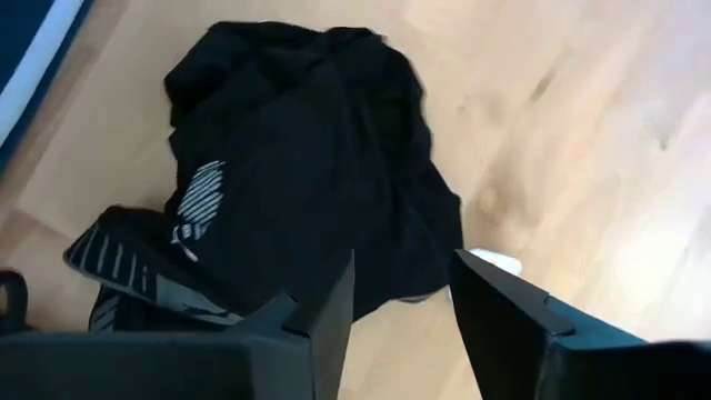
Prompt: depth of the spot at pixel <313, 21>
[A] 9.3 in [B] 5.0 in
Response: A

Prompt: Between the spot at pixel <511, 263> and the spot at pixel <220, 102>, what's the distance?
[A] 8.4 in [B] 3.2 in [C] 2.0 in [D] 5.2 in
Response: A

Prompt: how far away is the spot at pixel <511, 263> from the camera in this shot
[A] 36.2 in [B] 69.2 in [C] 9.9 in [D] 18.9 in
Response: C

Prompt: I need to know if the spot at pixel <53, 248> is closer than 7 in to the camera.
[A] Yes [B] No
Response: B

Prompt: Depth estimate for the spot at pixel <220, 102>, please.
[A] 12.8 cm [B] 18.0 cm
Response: B

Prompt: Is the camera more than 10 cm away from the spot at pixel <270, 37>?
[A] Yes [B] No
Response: A

